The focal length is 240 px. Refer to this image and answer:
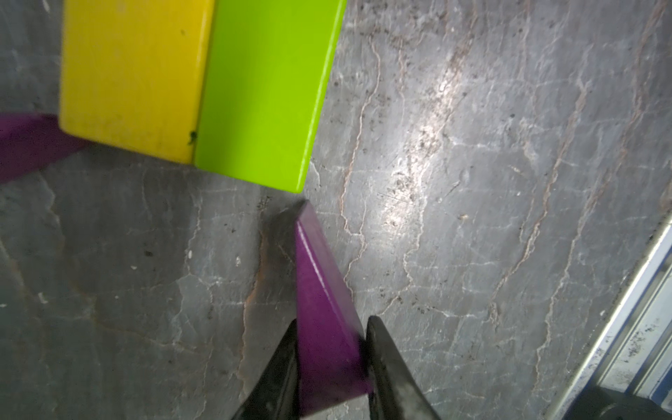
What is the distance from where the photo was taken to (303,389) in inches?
2.83

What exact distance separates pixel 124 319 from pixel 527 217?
18.1 centimetres

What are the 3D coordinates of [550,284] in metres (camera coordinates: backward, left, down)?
(-0.118, -0.108, 0.040)

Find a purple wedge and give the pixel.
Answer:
(319,291)

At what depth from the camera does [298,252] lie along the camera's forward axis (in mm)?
67

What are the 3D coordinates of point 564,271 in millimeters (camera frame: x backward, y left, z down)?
(-117, -115, 33)

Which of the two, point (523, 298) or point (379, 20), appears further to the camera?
point (523, 298)

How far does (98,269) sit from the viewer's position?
0.301ft

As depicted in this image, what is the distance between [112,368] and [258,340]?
0.063 metres

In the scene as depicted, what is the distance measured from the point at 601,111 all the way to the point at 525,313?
94 mm

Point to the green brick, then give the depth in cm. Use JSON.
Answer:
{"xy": [261, 91], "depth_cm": 5.8}

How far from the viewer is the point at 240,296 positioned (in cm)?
10.1

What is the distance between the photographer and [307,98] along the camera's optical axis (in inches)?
2.33

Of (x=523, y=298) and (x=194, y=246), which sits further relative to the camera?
(x=523, y=298)

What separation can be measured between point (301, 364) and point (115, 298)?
0.083 metres

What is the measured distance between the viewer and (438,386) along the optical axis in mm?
125

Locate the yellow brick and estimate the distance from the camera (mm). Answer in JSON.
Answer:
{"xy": [130, 72], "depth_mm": 54}

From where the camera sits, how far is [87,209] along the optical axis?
8.7 cm

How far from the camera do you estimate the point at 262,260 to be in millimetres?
98
